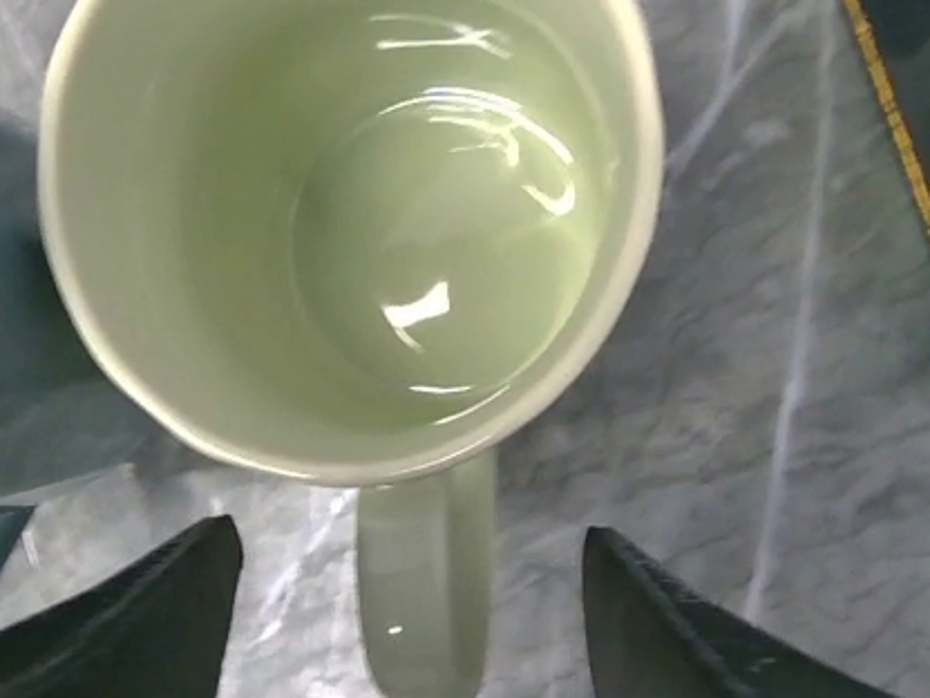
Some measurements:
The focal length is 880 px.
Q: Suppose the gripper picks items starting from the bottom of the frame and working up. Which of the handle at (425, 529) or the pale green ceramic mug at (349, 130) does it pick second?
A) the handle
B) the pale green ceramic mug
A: B
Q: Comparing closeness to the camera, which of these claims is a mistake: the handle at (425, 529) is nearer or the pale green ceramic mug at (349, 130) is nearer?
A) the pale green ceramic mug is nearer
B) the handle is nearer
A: A
